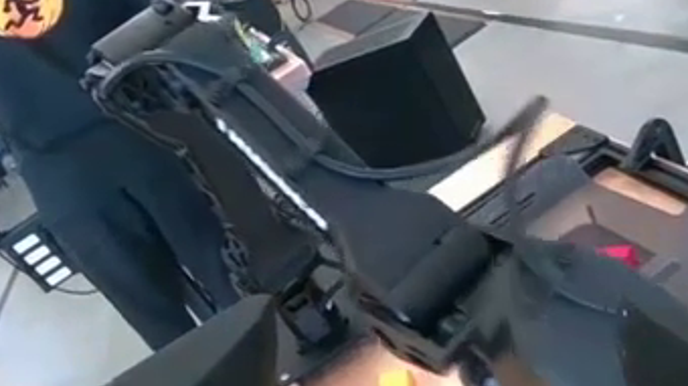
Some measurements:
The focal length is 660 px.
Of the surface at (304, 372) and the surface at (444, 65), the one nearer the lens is the surface at (304, 372).
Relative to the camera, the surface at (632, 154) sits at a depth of 0.635 metres.
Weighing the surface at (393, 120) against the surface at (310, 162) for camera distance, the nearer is the surface at (310, 162).
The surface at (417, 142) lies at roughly 2.651 metres from the camera.
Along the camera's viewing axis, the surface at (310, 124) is 0.363 metres out.
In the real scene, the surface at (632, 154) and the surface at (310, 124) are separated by 0.411 metres, point to point.
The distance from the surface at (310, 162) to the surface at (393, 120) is 2.316 metres.
